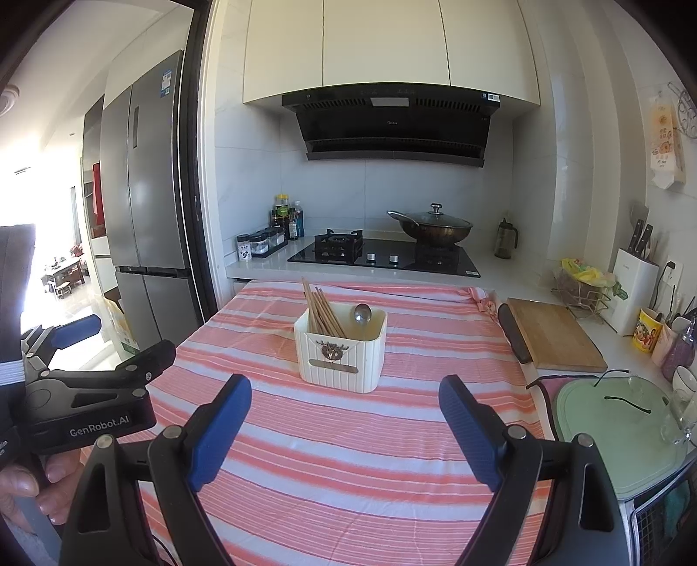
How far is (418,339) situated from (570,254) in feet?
2.35

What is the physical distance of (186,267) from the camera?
1006mm

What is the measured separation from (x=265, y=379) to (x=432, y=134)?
1149 millimetres

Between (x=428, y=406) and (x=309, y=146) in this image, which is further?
(x=309, y=146)

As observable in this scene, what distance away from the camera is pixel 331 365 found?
47.8 centimetres

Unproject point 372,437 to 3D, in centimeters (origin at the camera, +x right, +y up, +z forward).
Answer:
(4.7, -22.3, 39.7)

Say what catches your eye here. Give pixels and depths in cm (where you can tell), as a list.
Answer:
- lidded wok (431, 227): 92.2 cm
- green board (623, 431)
- knife block (632, 279)
- cream utensil holder (341, 348): 45.3 cm
- pink-and-white striped tablecloth (349, 444): 38.4 cm
- metal spoon (363, 314): 54.6 cm

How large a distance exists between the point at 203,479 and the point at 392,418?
0.42 m

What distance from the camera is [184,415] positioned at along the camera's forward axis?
412mm

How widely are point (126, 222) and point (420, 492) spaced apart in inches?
63.27

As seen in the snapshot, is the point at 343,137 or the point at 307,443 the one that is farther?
the point at 343,137

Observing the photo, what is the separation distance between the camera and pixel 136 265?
1.12 m

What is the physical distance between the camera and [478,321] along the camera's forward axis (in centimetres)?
70.1

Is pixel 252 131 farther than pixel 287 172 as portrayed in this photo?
No

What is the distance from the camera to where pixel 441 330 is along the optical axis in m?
0.68

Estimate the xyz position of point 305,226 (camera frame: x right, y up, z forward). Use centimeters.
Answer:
(-21.7, 42.0, 146.2)

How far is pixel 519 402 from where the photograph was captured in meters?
0.41

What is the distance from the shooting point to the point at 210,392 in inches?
18.83
